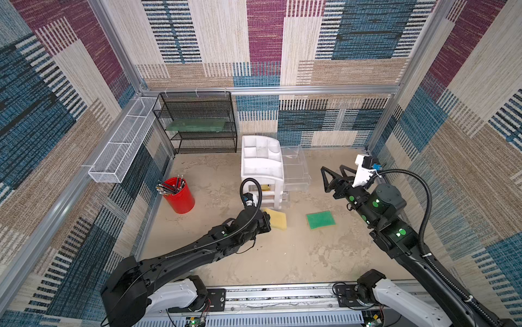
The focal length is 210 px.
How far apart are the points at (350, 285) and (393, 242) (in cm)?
39.0
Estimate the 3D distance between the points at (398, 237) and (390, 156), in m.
0.72
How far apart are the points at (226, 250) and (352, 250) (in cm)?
57.1
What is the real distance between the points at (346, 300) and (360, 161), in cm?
52.3
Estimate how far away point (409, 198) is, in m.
0.95
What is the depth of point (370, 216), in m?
0.53
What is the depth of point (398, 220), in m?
0.53
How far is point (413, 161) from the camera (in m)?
0.92
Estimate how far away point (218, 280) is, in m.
0.80
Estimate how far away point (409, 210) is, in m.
0.95
